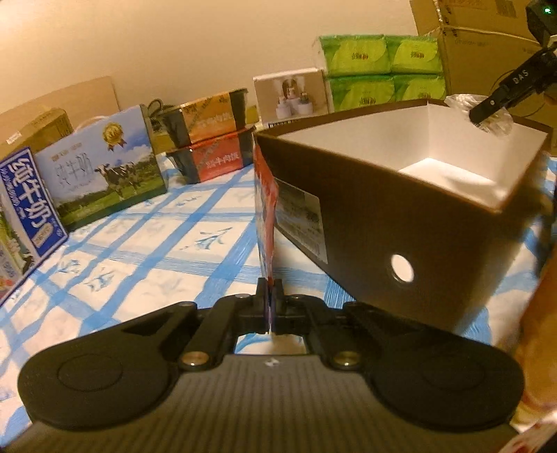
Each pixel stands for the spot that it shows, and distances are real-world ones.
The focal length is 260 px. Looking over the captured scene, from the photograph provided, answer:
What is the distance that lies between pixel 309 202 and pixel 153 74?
138.7 centimetres

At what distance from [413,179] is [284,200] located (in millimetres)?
158

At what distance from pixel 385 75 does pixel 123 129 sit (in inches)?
20.88

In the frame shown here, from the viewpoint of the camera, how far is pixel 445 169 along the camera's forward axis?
37.2cm

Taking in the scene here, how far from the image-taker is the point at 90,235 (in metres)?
0.423

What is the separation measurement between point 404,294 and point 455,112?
37.2 centimetres

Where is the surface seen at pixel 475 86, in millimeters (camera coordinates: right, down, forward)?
(426, -280, 361)

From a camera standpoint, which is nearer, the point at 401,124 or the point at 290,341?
the point at 290,341

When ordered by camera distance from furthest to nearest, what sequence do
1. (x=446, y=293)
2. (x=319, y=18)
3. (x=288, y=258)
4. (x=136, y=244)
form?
1. (x=319, y=18)
2. (x=136, y=244)
3. (x=288, y=258)
4. (x=446, y=293)

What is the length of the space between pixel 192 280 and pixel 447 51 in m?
0.604

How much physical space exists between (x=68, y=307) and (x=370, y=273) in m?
0.348

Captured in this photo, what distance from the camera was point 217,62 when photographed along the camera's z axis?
1.030 meters

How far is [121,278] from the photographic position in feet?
0.935

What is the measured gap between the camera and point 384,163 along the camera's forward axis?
373 mm

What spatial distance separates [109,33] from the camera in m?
1.039

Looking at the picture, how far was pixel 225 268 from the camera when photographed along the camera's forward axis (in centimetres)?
27.2

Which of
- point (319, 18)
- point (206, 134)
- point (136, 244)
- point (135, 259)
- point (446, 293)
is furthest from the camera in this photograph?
point (319, 18)

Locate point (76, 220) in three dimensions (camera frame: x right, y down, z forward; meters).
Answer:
(-0.442, -0.001, 0.467)

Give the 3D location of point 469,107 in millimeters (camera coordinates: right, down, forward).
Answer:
(237, -136, 222)

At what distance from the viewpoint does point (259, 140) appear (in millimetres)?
249

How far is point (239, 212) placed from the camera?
0.381 m

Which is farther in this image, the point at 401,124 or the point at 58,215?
the point at 58,215
